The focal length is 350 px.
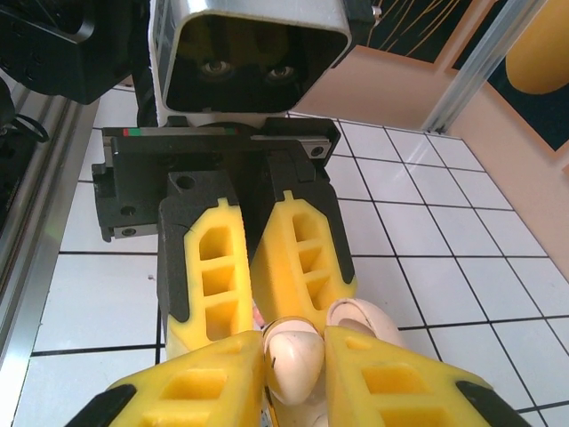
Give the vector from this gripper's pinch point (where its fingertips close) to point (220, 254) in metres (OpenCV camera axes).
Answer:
(-0.023, -0.022, 0.024)

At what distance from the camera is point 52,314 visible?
31.0 centimetres

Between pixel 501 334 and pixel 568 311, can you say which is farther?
pixel 568 311

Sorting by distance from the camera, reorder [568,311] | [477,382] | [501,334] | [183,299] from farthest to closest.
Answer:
[568,311], [501,334], [183,299], [477,382]

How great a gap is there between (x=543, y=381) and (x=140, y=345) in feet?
1.490

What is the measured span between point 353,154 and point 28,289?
1.595ft

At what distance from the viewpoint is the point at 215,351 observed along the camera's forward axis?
0.251 feet

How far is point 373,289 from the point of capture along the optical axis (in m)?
0.429

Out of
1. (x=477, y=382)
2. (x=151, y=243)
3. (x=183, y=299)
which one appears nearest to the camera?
(x=477, y=382)

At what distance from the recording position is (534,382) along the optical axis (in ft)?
1.337

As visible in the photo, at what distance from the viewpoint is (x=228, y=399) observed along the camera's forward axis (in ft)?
0.193

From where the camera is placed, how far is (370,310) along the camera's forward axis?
103 millimetres

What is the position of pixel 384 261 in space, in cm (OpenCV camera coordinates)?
(13.3, 5.8, 46.4)

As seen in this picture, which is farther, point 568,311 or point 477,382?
point 568,311

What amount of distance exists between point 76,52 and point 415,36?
0.643 meters

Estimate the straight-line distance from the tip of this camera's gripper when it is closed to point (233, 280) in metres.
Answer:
0.029

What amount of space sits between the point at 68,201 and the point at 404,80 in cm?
64.2

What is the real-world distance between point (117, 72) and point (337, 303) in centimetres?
17.4

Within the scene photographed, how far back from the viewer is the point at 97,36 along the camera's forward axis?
16.7 cm

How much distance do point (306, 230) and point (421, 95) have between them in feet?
2.403

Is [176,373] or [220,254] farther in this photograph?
[220,254]

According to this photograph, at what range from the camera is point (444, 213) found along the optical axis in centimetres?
57.0

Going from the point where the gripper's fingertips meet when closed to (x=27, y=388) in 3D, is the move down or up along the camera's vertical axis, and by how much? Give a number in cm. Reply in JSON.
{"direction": "down", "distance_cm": 9.9}

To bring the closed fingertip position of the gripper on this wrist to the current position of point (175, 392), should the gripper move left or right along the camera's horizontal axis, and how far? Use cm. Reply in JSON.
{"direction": "left", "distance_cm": 2.3}

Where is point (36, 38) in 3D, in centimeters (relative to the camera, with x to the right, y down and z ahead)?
(-11.5, -8.3, 16.2)

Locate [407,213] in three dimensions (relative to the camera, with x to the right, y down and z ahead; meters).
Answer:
(0.191, -0.006, 0.543)

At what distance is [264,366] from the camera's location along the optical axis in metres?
0.089
